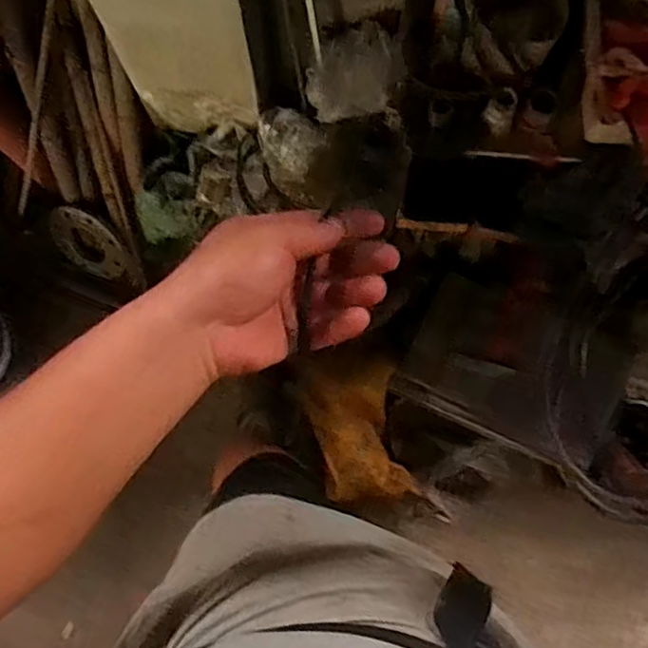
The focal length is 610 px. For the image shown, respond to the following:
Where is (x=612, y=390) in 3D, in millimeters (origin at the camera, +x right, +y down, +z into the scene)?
(633, 147, 1330)

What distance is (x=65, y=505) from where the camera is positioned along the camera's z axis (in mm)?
343

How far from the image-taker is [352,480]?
1.39m

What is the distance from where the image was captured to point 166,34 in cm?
110.2

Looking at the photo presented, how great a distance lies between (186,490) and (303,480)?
28.2 cm

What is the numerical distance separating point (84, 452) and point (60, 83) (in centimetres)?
112.8

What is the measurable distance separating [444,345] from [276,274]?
1108mm

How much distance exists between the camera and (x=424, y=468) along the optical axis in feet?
4.63

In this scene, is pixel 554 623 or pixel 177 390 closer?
pixel 177 390

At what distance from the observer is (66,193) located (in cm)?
144.4

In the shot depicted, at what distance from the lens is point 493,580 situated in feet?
4.65

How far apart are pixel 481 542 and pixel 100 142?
4.119ft

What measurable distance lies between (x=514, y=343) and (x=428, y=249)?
28.1 cm

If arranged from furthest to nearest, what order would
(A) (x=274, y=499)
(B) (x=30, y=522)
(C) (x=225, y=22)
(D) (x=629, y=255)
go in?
(D) (x=629, y=255), (C) (x=225, y=22), (A) (x=274, y=499), (B) (x=30, y=522)

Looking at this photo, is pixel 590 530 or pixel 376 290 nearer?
pixel 376 290

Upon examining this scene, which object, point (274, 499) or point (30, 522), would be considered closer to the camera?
point (30, 522)

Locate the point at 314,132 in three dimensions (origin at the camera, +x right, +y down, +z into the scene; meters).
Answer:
(-0.021, -0.408, 1.292)

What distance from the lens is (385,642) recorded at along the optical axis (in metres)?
0.35

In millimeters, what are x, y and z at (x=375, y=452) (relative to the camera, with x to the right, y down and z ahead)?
(115, 285, 1342)

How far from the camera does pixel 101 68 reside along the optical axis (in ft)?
4.00

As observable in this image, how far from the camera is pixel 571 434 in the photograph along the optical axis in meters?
1.38

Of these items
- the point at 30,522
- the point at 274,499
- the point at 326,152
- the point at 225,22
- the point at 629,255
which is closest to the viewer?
the point at 30,522

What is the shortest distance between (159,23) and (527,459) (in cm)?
117.8
